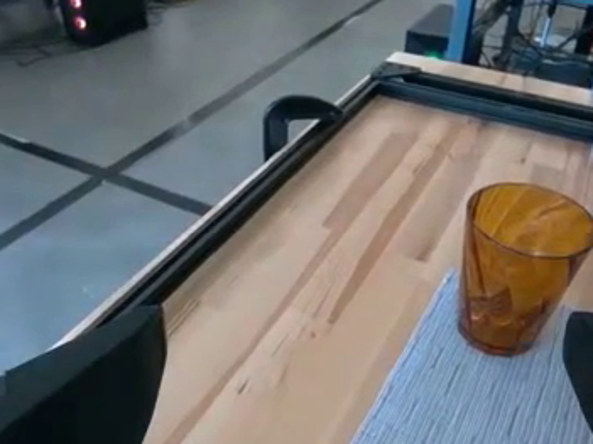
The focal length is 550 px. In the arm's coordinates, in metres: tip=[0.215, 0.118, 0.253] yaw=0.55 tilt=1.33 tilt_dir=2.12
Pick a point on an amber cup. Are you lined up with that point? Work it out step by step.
Amber cup: at (531, 228)
Going straight down, the gripper lands: below the image
Gap right in the image: about 0.155 m
Gap up in the image: about 0.293 m
Image right, in the arm's axes = (cos(yaw), sin(yaw)) = (cos(0.55), sin(0.55)) = (0.853, 0.523)
Image up, in the arm's axes = (-sin(yaw), cos(yaw)) = (-0.523, 0.853)
Move = gap right * image right + gap up * image up = 0.155 * (0.853, 0.523) + 0.293 * (-0.523, 0.853) = (-0.021, 0.331) m
Target = tip + move = (0.215, 0.118) + (-0.021, 0.331) = (0.194, 0.449) m
Length of the move = sqrt((-0.021)^2 + 0.331^2) = 0.332 m
Lined up (within 0.02 m)? 0.332 >= 0.02, so no
